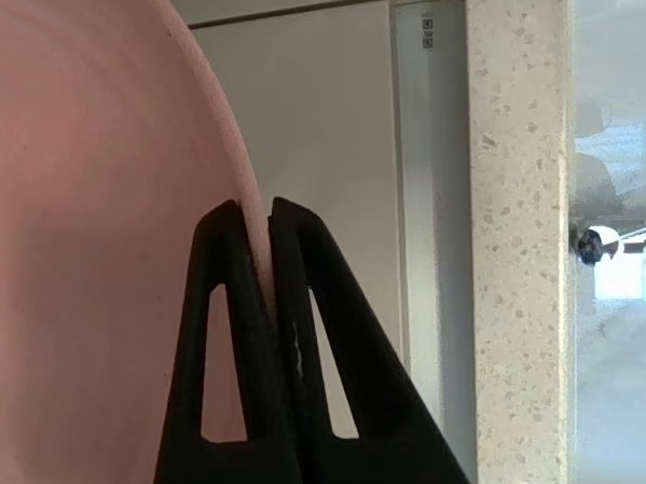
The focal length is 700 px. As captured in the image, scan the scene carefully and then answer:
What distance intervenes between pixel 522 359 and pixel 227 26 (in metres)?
0.216

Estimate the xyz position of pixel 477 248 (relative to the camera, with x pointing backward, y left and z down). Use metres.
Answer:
(-0.322, -0.065, 0.003)

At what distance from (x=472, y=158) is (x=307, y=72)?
95 mm

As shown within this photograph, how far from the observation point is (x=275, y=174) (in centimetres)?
36.8

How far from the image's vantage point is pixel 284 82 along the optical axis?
1.176 ft

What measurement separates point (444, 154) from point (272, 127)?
0.087m

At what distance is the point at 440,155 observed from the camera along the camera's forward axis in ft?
1.115

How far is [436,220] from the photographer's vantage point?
0.347 metres

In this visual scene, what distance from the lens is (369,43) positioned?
1.122 ft

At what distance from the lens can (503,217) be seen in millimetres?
316

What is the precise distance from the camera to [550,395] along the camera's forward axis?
0.326 metres

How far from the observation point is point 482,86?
0.308 m

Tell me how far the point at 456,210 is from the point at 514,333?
62 millimetres

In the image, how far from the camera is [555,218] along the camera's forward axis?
1.022 ft

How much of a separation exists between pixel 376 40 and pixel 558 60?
8.2 cm

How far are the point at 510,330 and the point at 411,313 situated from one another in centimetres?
5.1

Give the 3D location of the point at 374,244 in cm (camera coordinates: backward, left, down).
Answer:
(-35.8, -2.4, 0.1)

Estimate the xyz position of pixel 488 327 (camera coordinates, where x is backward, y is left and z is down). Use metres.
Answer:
(-0.327, -0.071, 0.038)
